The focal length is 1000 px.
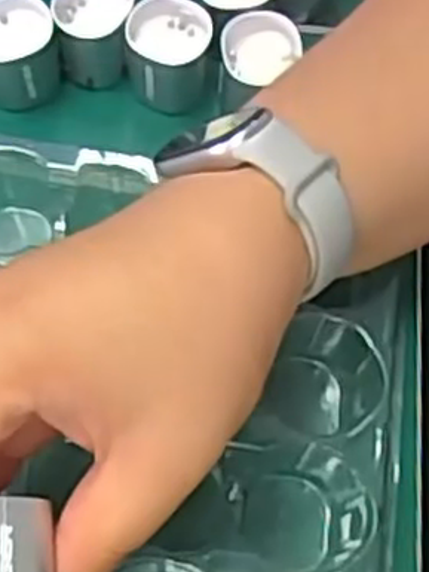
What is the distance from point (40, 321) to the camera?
228 mm

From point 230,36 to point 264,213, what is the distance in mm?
122

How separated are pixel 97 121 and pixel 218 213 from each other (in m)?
0.136

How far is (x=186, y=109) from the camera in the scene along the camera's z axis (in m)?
0.377

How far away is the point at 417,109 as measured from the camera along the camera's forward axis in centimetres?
28.3

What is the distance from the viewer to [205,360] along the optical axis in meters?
0.240

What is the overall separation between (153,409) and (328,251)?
6.8 centimetres

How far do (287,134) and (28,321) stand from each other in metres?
0.089

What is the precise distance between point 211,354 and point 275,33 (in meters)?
0.162

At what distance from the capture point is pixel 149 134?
378mm

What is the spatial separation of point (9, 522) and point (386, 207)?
5.22 inches

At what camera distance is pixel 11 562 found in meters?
0.237

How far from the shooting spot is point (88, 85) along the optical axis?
0.375m

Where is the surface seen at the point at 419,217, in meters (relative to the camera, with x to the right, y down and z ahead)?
(0.059, -0.020, 0.296)

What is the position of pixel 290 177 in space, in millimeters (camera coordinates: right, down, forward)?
(20, -28, 263)

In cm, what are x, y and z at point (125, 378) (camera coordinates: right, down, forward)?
(-2.1, 2.1, 23.5)

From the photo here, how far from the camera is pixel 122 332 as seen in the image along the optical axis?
0.233m

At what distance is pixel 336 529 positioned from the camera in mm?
317
